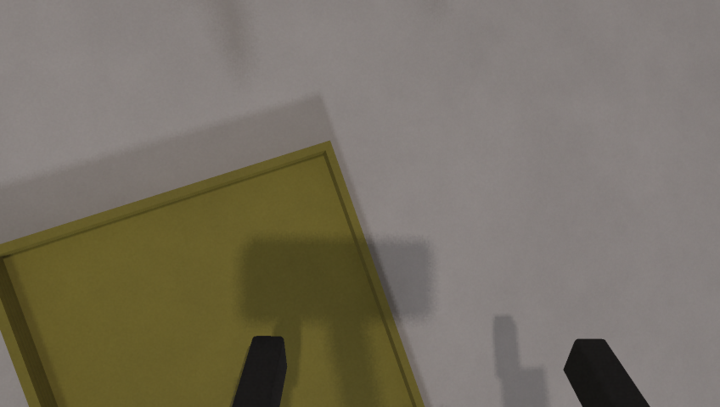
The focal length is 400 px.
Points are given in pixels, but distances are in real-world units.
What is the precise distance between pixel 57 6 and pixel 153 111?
58 mm

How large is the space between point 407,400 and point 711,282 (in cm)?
19.8

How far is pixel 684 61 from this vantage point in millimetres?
242

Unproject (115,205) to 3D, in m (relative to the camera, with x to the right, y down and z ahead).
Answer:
(-0.105, 0.001, 0.171)

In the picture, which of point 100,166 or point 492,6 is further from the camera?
point 492,6

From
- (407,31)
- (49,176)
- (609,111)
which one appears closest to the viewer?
(49,176)

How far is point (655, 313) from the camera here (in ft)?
0.746

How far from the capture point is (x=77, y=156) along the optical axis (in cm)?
16.9

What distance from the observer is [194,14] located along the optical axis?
0.182 m

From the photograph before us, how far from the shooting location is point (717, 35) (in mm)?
249

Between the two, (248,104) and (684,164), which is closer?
(248,104)

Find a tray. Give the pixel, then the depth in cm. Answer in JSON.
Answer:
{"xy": [205, 296], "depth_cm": 17.4}

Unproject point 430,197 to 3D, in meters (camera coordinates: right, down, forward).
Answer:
(0.036, -0.003, 0.202)

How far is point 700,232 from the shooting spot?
0.237 meters

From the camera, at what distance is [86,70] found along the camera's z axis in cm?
17.1

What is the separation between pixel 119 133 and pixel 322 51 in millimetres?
99

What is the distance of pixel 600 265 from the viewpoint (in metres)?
0.221

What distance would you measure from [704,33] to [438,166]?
0.651 ft
